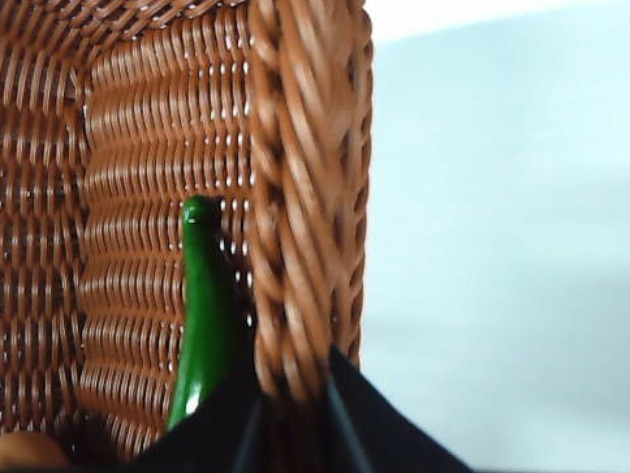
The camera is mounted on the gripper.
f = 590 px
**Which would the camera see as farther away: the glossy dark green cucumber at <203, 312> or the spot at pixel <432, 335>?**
the spot at pixel <432, 335>

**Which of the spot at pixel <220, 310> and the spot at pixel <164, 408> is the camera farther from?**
the spot at pixel <164, 408>

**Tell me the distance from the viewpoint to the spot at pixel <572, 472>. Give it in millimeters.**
262 millimetres

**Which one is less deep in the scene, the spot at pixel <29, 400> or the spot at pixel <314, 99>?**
the spot at pixel <314, 99>

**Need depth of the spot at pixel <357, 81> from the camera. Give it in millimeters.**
134 millimetres

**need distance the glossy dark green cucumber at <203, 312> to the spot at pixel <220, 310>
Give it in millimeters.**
5 millimetres

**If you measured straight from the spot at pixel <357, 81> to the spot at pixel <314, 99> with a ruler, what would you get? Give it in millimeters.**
31 millimetres

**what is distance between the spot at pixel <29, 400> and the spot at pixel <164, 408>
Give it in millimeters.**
63 millimetres

